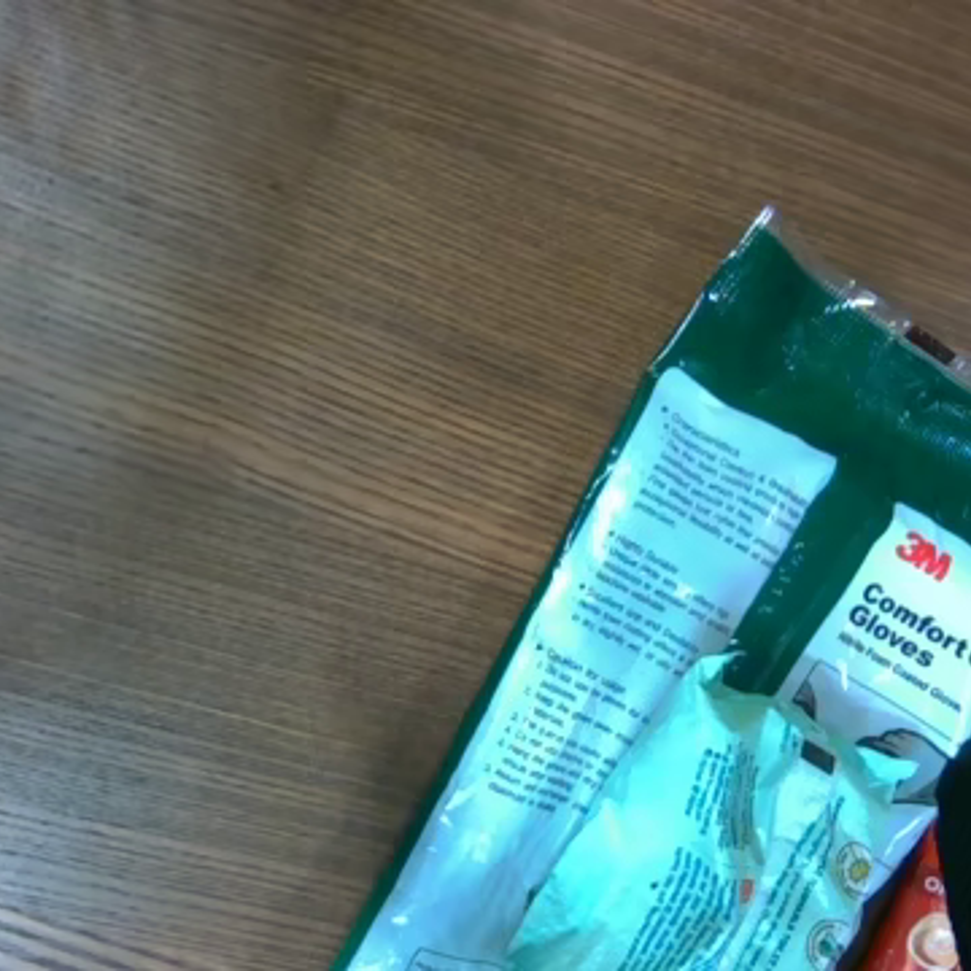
Please report the distance between the fingertips and the packet at (x=818, y=440). Report lengths in m. Round it. -> approximately 0.17 metres
